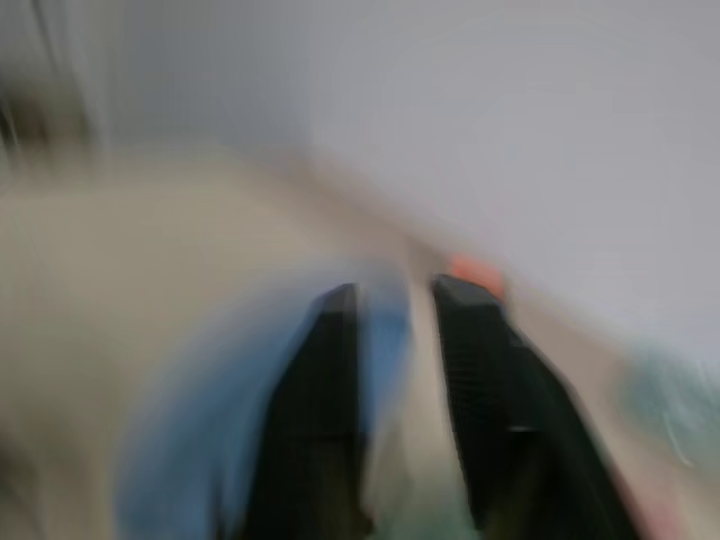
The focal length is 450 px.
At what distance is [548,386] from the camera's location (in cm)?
6.5

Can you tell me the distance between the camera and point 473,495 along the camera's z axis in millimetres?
68

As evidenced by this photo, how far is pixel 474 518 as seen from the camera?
0.067 metres
